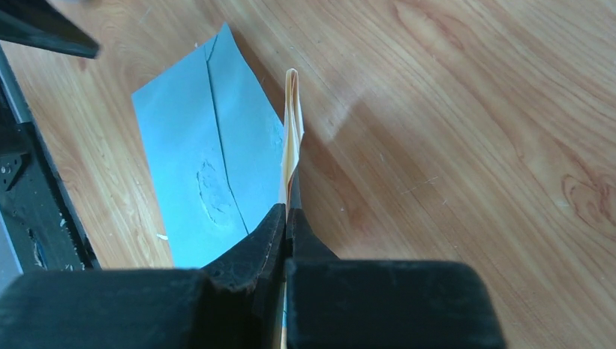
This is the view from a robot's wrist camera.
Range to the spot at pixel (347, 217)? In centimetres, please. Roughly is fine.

20 cm.

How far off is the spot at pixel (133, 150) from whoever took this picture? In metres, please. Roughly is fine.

0.29 m.

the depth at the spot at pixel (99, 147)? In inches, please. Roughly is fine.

13 in.

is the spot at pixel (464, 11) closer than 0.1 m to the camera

No.

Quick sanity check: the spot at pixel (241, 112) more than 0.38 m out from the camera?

No.

